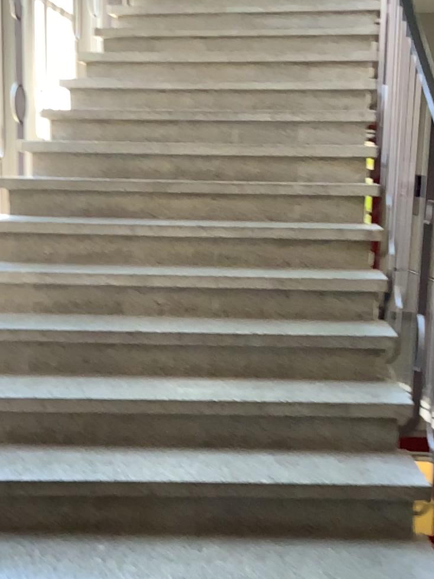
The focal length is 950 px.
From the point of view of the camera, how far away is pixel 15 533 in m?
2.53

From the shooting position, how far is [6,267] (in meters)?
3.65

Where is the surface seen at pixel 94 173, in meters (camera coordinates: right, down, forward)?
(-0.55, -0.52, 4.29)

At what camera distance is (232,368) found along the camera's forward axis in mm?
3144

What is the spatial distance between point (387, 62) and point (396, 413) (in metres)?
1.50

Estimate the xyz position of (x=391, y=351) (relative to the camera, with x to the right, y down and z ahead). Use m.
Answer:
(0.60, 0.21, 3.22)

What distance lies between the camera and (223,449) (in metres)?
2.79

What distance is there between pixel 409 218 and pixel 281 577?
1767 mm

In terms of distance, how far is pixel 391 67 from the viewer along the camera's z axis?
148 inches

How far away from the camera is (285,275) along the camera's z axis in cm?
356

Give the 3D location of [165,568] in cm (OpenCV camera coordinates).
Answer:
(-13, 70, 234)

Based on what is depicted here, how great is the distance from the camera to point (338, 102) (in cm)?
468

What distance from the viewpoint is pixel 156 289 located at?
3.53 meters

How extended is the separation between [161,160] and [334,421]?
186cm

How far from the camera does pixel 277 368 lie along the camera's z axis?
3145mm
